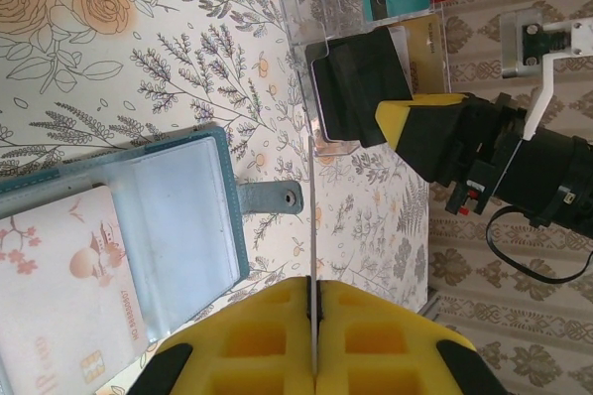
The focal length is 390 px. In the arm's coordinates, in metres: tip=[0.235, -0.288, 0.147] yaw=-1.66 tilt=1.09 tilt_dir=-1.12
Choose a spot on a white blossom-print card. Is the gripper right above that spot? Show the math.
White blossom-print card: at (55, 285)
Going straight down, the gripper lands at: (64, 249)
Offset right in the image ≈ -0.004 m
Offset up in the image ≈ -0.013 m
Image right, in the arm's axes = (cos(yaw), sin(yaw)) = (cos(-1.66), sin(-1.66)) = (-0.089, -0.996)
Image up, in the arm's axes = (-sin(yaw), cos(yaw)) = (0.996, -0.089)
Move = offset right × image right + offset up × image up = -0.004 × (-0.089, -0.996) + (-0.013) × (0.996, -0.089) = (-0.013, 0.005) m
Target = tip + move = (0.235, -0.288) + (-0.013, 0.005) = (0.222, -0.283) m
Length of the move = √((-0.013)² + 0.005²) = 0.014 m
Lined up (within 0.02 m)? 0.014 < 0.02, so yes
